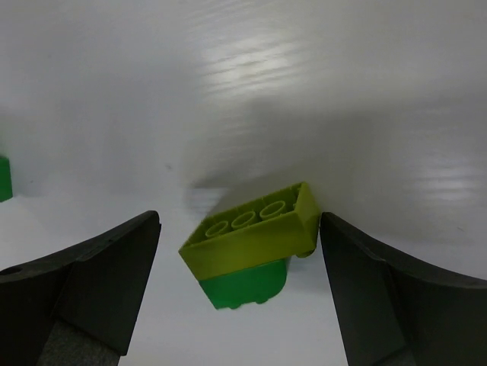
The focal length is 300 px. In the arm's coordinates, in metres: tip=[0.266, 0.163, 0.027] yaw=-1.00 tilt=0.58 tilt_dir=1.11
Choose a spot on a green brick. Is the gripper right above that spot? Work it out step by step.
Green brick: pixel (5, 179)
Where the gripper would land: (238, 219)
Gap right in the picture ≈ -0.175 m
Gap up in the picture ≈ -0.003 m
Picture right, in the arm's axes = (cos(yaw), sin(yaw)) = (cos(-1.00), sin(-1.00)) = (0.540, -0.841)
Picture up, in the arm's axes = (-sin(yaw), cos(yaw)) = (0.841, 0.540)
Move = gap right · picture right + gap up · picture up = -0.175 · (0.540, -0.841) + (-0.003) · (0.841, 0.540) = (-0.097, 0.146) m
Target = tip + move = (0.266, 0.163) + (-0.097, 0.146) = (0.169, 0.309) m
Length of the move = √((-0.097)² + 0.146²) = 0.175 m
Lined up (within 0.02 m)? 0.175 ≥ 0.02, so no
